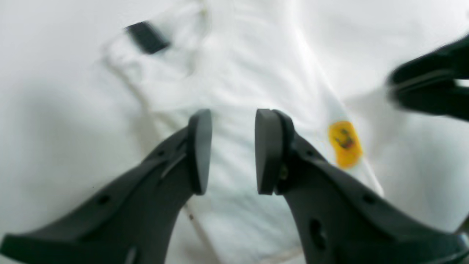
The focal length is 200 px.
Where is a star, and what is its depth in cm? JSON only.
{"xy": [345, 144], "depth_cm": 20.6}
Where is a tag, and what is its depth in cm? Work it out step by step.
Pixel: (147, 36)
Edges: (132, 24), (159, 50)
Span in pixels = √((159 - 132)² + (50 - 24)²) = 37 px
Physical span ≈ 4.1 cm
Depth = focal length · physical span / span in pixels = 200 · 4.1 / 37 = 22.2 cm
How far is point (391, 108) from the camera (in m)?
0.211
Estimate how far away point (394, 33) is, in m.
0.210
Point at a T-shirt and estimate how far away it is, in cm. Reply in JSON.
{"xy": [249, 66], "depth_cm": 20.8}
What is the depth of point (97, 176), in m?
0.204
